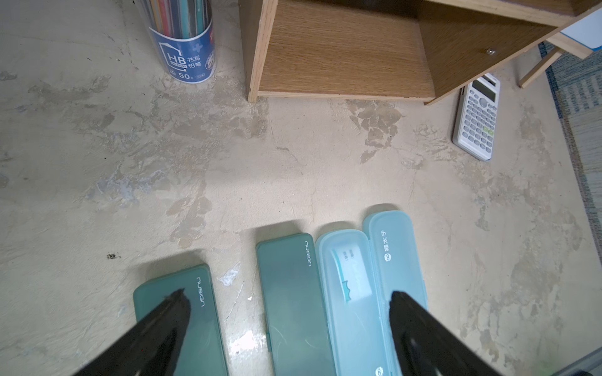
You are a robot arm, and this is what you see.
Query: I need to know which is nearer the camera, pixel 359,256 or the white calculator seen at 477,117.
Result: Pixel 359,256.
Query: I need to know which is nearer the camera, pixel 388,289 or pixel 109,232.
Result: Pixel 109,232.
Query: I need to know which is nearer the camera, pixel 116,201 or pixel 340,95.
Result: Pixel 116,201.
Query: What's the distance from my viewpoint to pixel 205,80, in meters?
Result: Approx. 0.276 meters.
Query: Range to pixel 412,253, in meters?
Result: Approx. 0.297 meters.
